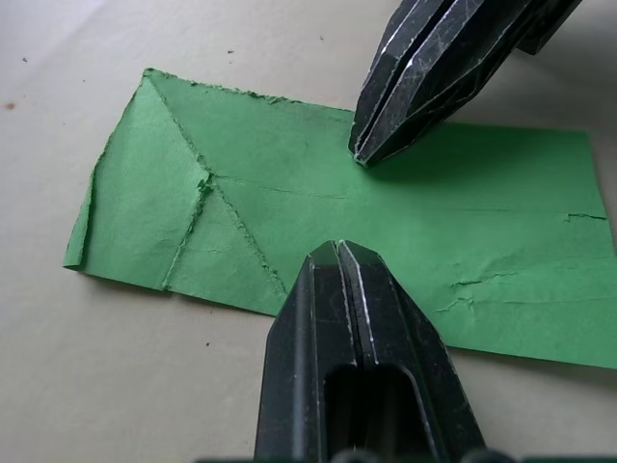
(1) Tell me the distance between the surface at (x=229, y=235) and the surface at (x=128, y=298). Report lengths in cm.
Solution: ~3.1 cm.
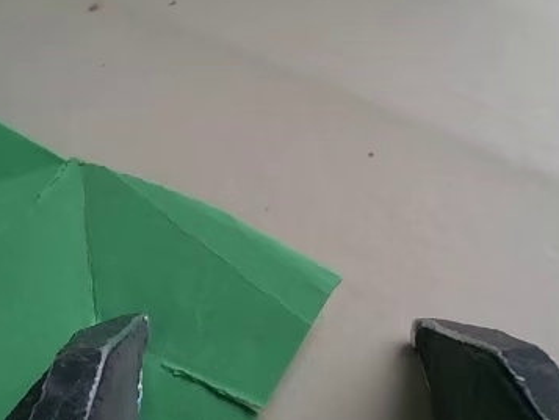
(2) Tell me the distance between the surface at (x=163, y=46) and the surface at (x=266, y=132). Report lengths in cm.
Solution: ~4.3 cm.
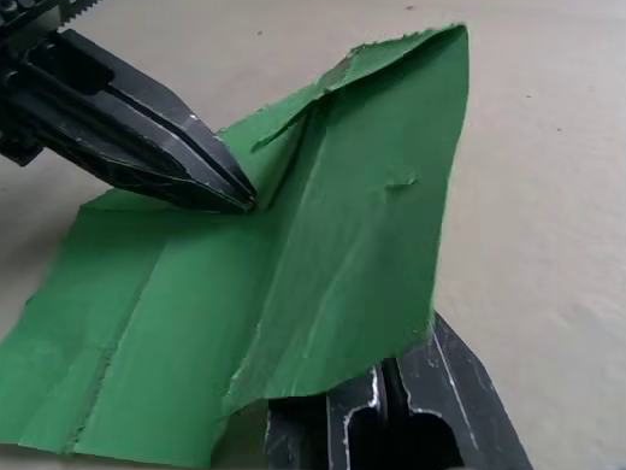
(3) Tell me the distance between the surface at (x=405, y=131) and the surface at (x=560, y=426). Report lengths in cm.
Solution: ~6.4 cm.
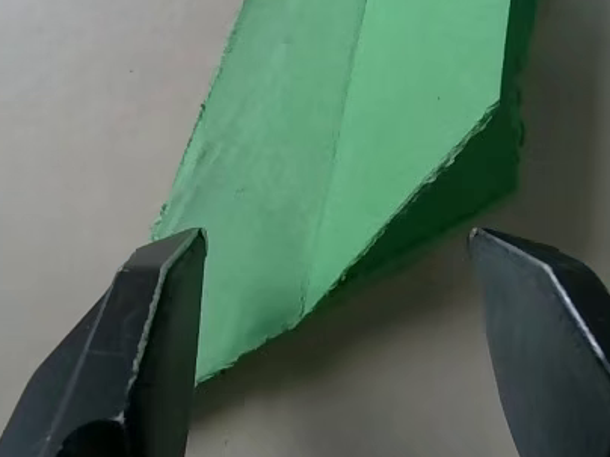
(4) Tell me the distance between the surface at (x=86, y=266) and the surface at (x=305, y=389). Report lengths in cm.
Solution: ~5.2 cm.
